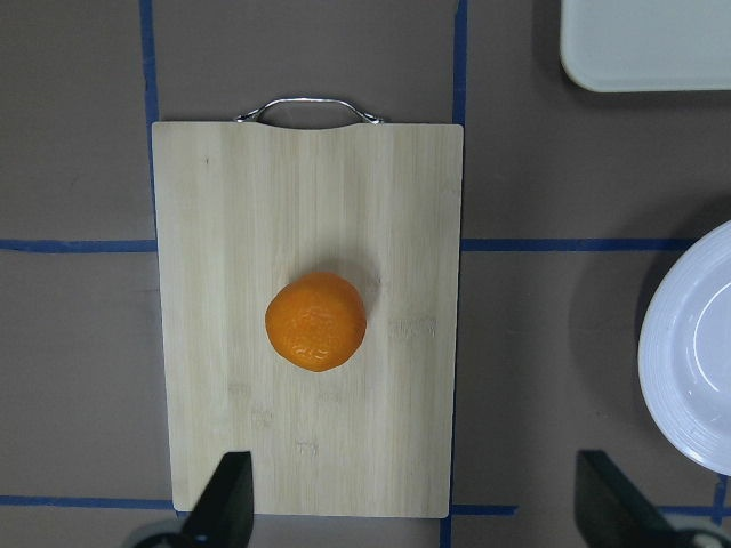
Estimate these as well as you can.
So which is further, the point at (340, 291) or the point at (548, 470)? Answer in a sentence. Of the two, the point at (340, 291) and the point at (548, 470), the farther is the point at (548, 470).
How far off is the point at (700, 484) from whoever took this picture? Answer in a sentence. In camera coordinates, the point at (700, 484) has a depth of 46.0 cm.
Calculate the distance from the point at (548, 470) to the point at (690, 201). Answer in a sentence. The actual distance between the point at (548, 470) and the point at (690, 201) is close to 25.3 cm.
